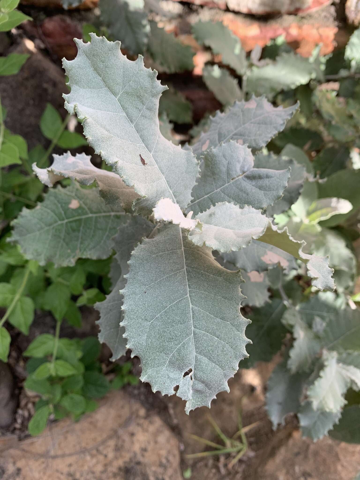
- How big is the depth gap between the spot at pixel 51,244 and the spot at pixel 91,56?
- My estimate is 0.087 m.
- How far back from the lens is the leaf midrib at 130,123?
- Maybe 0.231 m.
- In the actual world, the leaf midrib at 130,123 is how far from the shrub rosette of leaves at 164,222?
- That's roughly 0.055 m.
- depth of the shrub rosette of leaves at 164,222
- 0.217 m from the camera.
